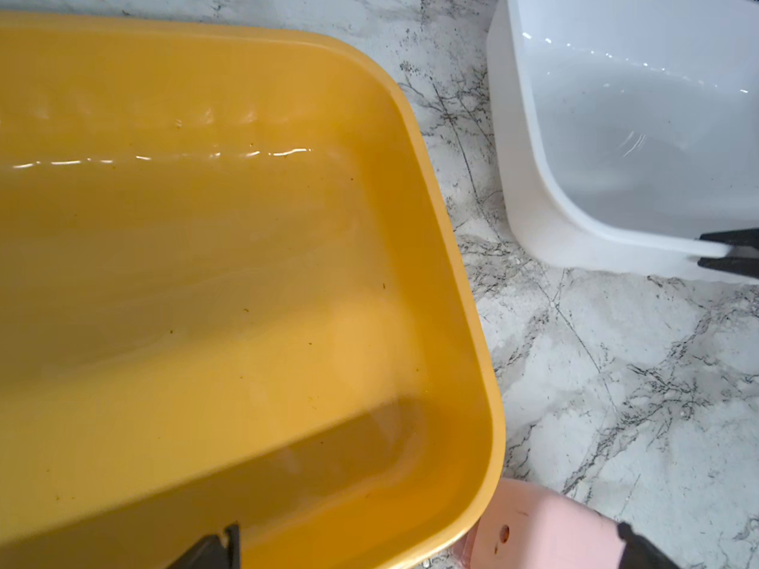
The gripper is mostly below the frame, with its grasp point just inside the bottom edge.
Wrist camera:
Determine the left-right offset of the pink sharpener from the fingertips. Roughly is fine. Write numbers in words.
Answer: Six centimetres to the right.
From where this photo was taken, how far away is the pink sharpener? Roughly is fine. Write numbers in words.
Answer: Eighteen centimetres.
